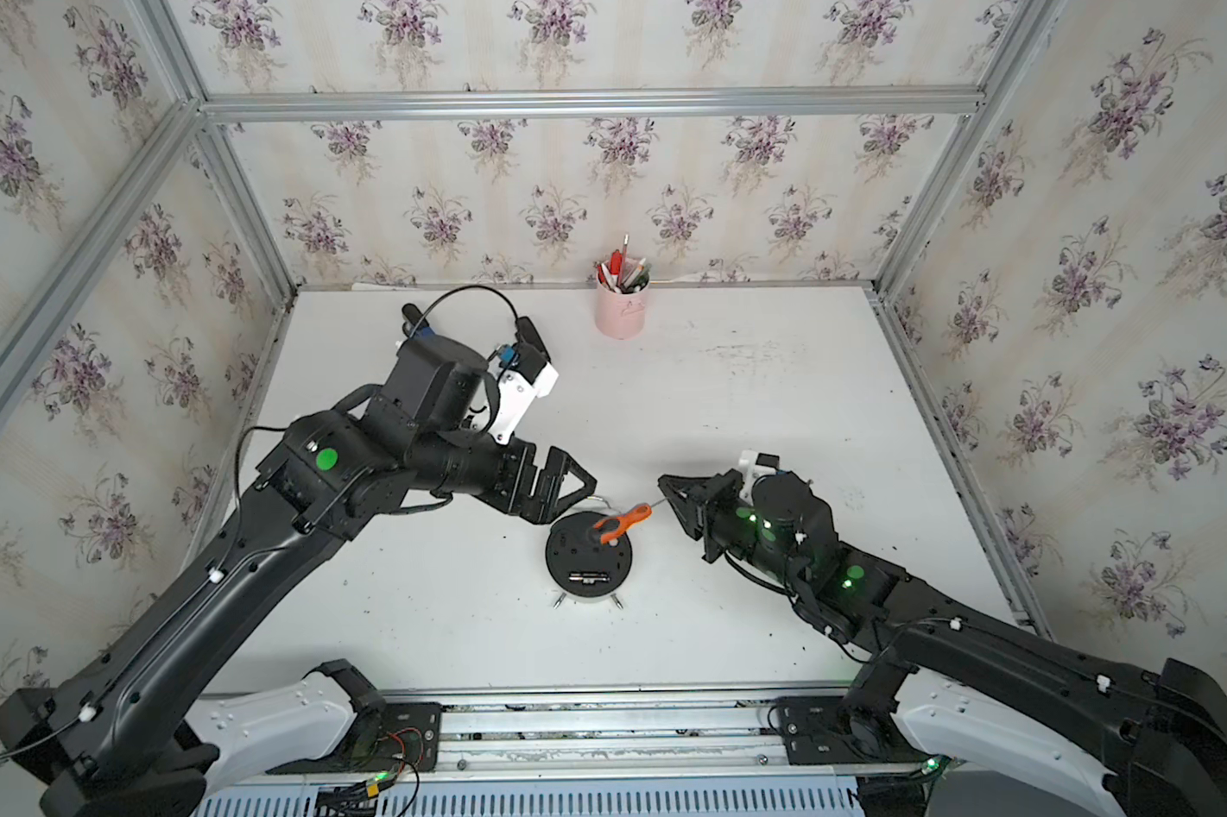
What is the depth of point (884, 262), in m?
1.239
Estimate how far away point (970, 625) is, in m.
0.526
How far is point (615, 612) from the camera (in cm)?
84.0
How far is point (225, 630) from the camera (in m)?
0.401
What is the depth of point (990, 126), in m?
0.983
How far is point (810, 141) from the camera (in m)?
1.058
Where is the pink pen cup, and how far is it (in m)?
(621, 303), 1.085 m
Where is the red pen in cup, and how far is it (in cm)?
(616, 257), 109.6 cm
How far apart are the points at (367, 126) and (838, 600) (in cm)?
92.8
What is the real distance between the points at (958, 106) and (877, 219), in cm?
24.5
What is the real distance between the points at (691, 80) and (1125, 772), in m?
0.908
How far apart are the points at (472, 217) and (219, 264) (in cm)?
43.3
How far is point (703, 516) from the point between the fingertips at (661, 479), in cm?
10.2
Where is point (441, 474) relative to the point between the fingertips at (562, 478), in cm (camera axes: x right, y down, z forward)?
-9.8, -2.9, -12.4
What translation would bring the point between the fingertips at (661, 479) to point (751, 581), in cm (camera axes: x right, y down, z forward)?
7.3, 7.9, -13.4
